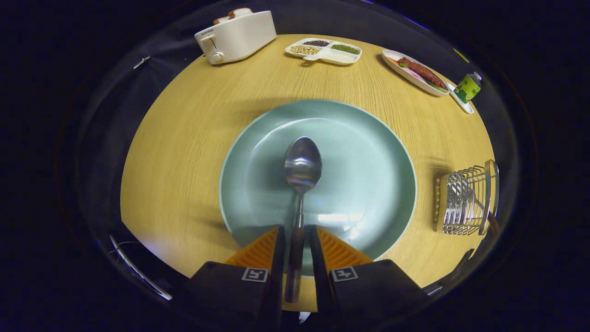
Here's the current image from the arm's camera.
How far is the point at <363, 104> beyond the spoon at <302, 168> as seen from the camera (cm)? Use a full sentence.
=> Behind the spoon at <302, 168>, at a greater camera distance, sits the point at <363, 104>, by 3.9cm.
Where along the depth axis is the plate at <368, 152>, counting from the camera (cm)? Use a full sentence.
=> Seen from the camera, the plate at <368, 152> lies at a depth of 15.7cm.
Is the point at <337, 121> in front of the point at <239, 151>, as seen from the camera?
=> no
